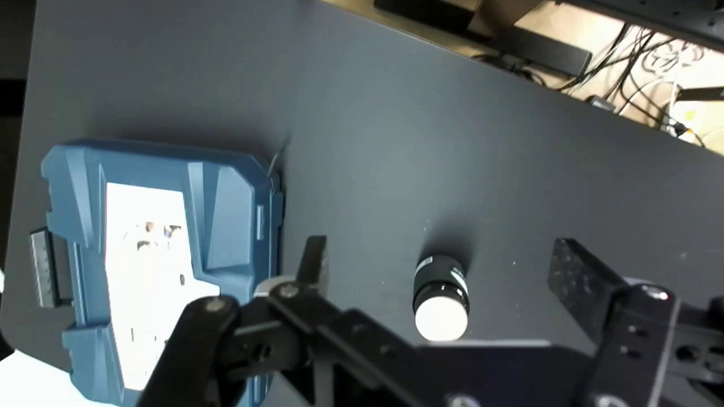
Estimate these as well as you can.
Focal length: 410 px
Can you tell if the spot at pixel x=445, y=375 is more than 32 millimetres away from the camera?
Yes
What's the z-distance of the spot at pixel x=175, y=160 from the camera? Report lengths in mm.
~470 millimetres
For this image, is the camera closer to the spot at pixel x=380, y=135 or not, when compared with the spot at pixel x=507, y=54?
Yes
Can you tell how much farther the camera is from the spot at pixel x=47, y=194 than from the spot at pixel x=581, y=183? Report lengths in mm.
~117 millimetres
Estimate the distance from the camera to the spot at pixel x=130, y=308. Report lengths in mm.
~535 millimetres
